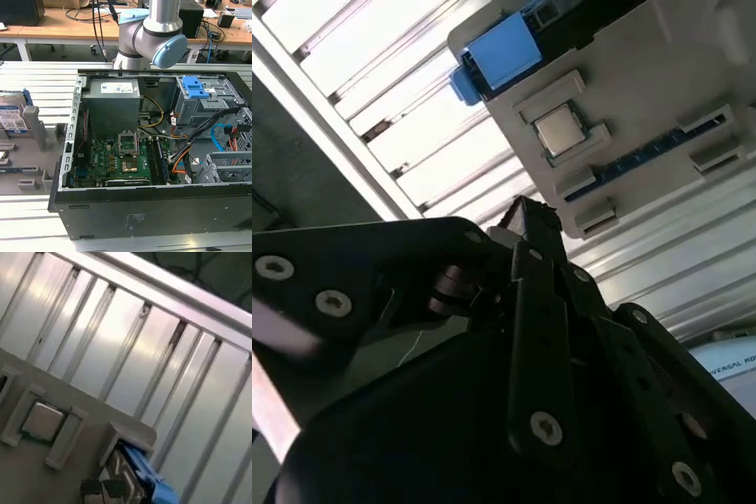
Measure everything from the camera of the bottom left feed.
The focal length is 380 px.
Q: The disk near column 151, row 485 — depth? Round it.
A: Somewhere near 23 centimeters.
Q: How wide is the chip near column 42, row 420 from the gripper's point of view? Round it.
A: About 3 centimeters across.
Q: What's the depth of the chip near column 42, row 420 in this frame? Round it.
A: About 36 centimeters.
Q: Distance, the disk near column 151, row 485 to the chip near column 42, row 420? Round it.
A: roughly 15 centimeters
